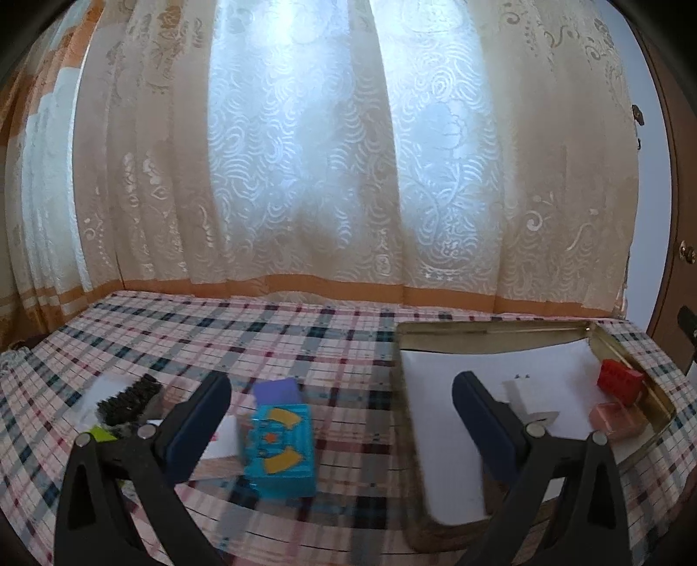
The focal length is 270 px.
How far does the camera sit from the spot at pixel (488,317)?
Roughly 35.7 centimeters from the viewpoint.
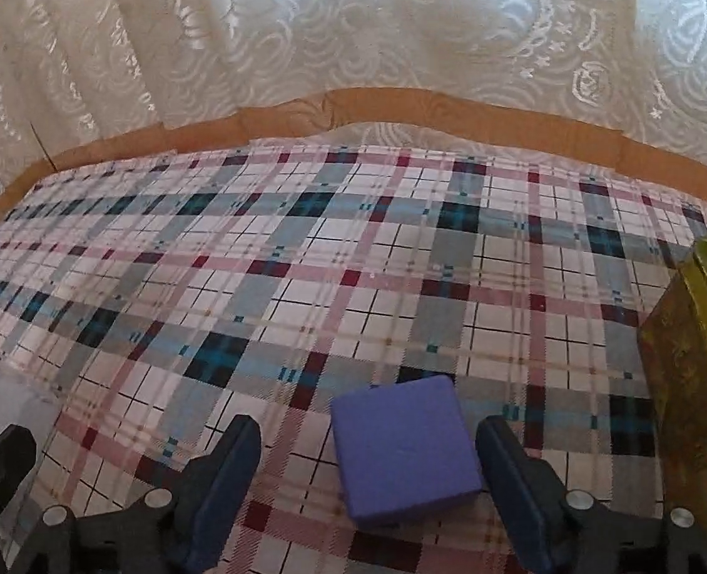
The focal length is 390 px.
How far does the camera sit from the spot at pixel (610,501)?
Roughly 9.2 centimeters from the viewpoint.
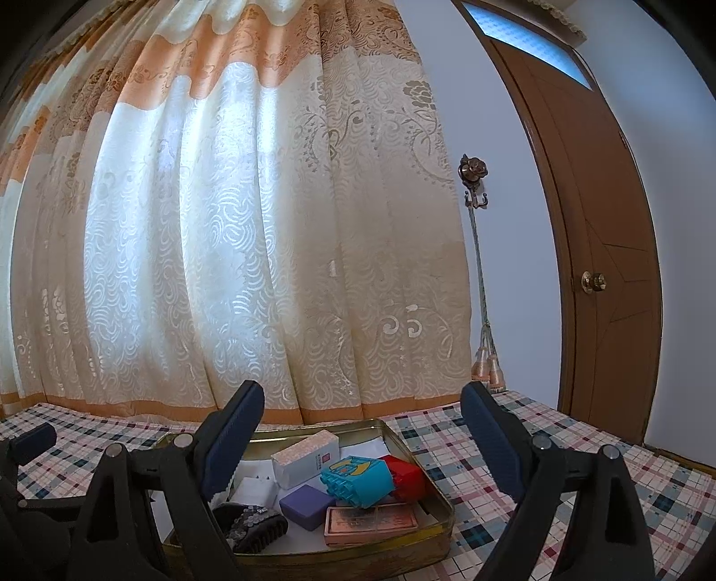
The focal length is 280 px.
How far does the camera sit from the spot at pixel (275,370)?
Roughly 41.1 centimeters from the viewpoint.
